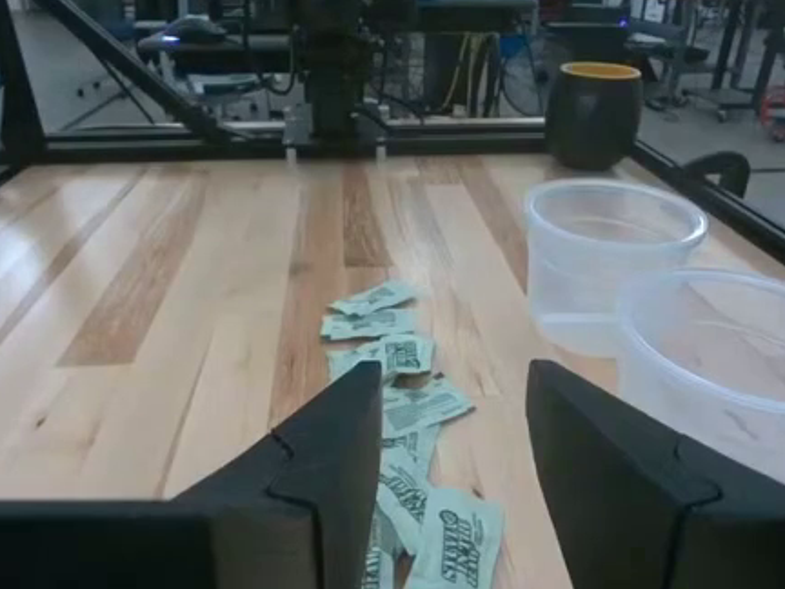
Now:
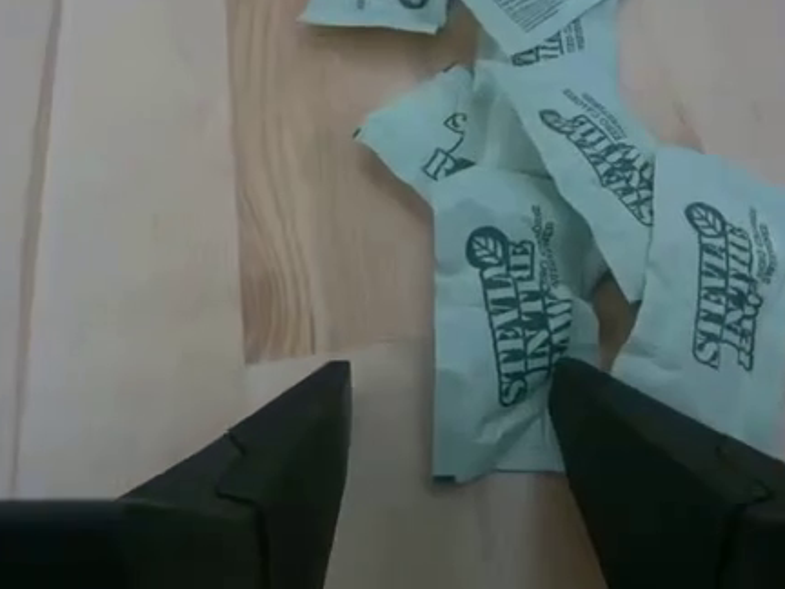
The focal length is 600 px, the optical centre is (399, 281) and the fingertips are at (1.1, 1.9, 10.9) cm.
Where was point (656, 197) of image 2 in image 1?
[426, 510]
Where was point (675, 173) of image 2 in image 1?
[436, 498]
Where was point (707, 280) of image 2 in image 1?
[448, 542]
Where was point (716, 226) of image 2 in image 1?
[453, 519]
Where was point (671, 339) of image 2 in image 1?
[431, 569]
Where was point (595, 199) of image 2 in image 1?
[397, 512]
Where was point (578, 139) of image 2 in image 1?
[392, 486]
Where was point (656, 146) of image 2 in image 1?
[431, 488]
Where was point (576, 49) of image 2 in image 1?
[408, 448]
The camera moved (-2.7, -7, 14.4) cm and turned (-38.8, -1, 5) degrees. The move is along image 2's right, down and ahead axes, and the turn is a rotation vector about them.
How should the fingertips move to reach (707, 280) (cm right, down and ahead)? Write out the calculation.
In image 1: (448, 542)
Lens distortion: small
Corrected for the turn = (448, 542) rotated by (38.8, 1, -5) degrees = (460, 112)
Parallax in x = 460 - 707 = -247 px
Pixels from centre = 460 - 399 = 61 px
Depth = (focal length * move right - pixels from centre * move ahead) / parallax = (600 * (-2.7) - 61 * 14.4) / (-247) = (-1620 - 878.4) / (-247) = -2498.4 / (-247) = 10.1 cm
Right of the camera = (x - centre x) * depth / focal length = (707 - 399) * 10.1 / 600 = 5.2 cm
Down from the camera = (y - centre y) * depth / focal length = (280 - 281) * 10.1 / 600 = 0.0 cm
From the fingertips = (right, down, depth) - fingertips = (5.2, 0.0, 10.1) - (1.1, 1.9, 10.9) = (4.1, -1.9, -0.8) cm
Between the fingers? no
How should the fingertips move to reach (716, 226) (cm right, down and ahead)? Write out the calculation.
In image 1: (453, 519)
Lens distortion: small
Corrected for the turn = (453, 519) rotated by (38.8, 1, -5) degrees = (464, 90)
Parallax in x = 464 - 716 = -252 px
Pixels from centre = 464 - 399 = 65 px
Depth = (focal length * move right - pixels from centre * move ahead) / parallax = (600 * (-2.7) - 65 * 14.4) / (-252) = (-1620 - 936) / (-252) = -2556 / (-252) = 10.1 cm
Right of the camera = (x - centre x) * depth / focal length = (716 - 399) * 10.1 / 600 = 5.3 cm
Down from the camera = (y - centre y) * depth / focal length = (226 - 281) * 10.1 / 600 = -0.9 cm
From the fingertips = (right, down, depth) - fingertips = (5.3, -0.9, 10.1) - (1.1, 1.9, 10.9) = (4.2, -2.8, -0.8) cm
Between the fingers? no
